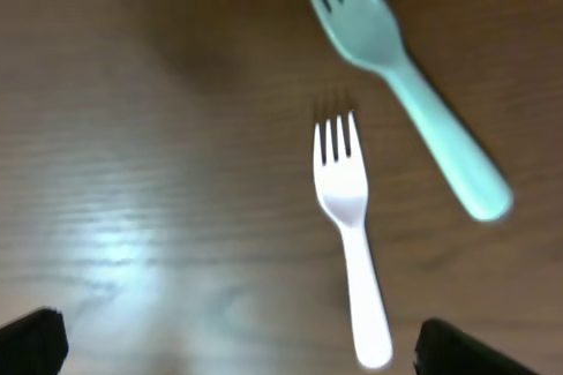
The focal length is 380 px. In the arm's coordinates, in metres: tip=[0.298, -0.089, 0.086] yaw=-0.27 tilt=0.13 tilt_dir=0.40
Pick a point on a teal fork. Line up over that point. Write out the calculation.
Teal fork: at (426, 105)
Spot straight below the gripper: (219, 207)
Offset right in the picture ~ 0.095 m
Offset up in the picture ~ 0.050 m
Picture right, in the arm's axes = (cos(yaw), sin(yaw)) = (cos(-0.27), sin(-0.27)) = (0.964, -0.267)
Picture up, in the arm's axes = (-sin(yaw), cos(yaw)) = (0.267, 0.964)
Move = offset right * picture right + offset up * picture up = 0.095 * (0.964, -0.267) + 0.050 * (0.267, 0.964) = (0.105, 0.023) m
Goal = tip + move = (0.298, -0.089) + (0.105, 0.023) = (0.403, -0.066) m
Length of the move = sqrt(0.105**2 + 0.023**2) = 0.107 m
Lined up already (within 0.02 m)? 0.107 >= 0.02, so no
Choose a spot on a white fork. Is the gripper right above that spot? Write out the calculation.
White fork: at (357, 254)
Spot straight below the gripper: (219, 207)
Offset right in the picture ~ 0.073 m
Offset up in the picture ~ -0.028 m
Picture right, in the arm's axes = (cos(yaw), sin(yaw)) = (cos(-0.27), sin(-0.27)) = (0.964, -0.267)
Picture up, in the arm's axes = (-sin(yaw), cos(yaw)) = (0.267, 0.964)
Move = offset right * picture right + offset up * picture up = 0.073 * (0.964, -0.267) + (-0.028) * (0.267, 0.964) = (0.063, -0.046) m
Goal = tip + move = (0.298, -0.089) + (0.063, -0.046) = (0.361, -0.135) m
Length of the move = sqrt(0.063**2 + (-0.046)**2) = 0.078 m
Lined up (within 0.02 m)? 0.078 >= 0.02, so no
